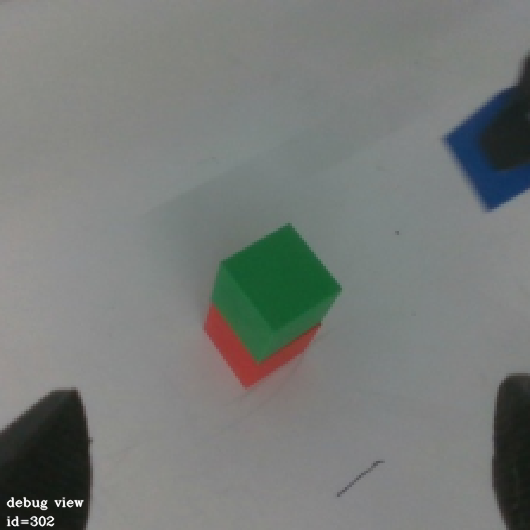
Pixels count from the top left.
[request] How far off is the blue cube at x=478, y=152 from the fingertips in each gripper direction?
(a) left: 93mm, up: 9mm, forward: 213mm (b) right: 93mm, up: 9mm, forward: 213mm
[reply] b
